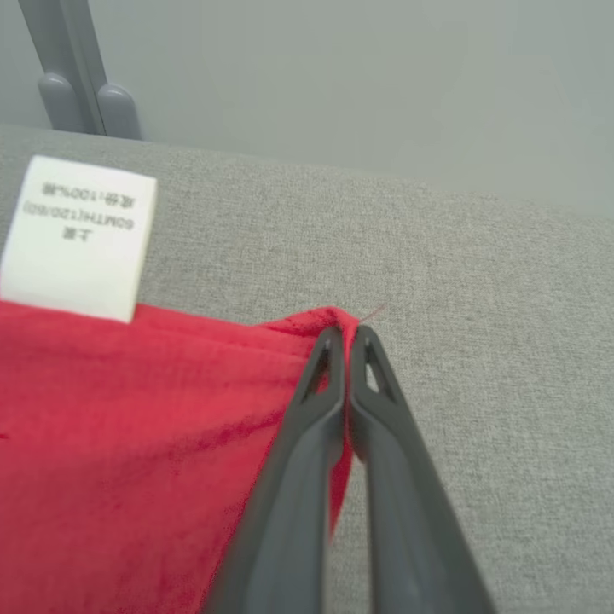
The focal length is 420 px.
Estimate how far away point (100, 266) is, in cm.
10.3
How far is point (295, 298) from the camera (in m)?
0.186
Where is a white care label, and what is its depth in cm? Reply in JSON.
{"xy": [78, 239], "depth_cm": 9.9}
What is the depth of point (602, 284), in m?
0.239
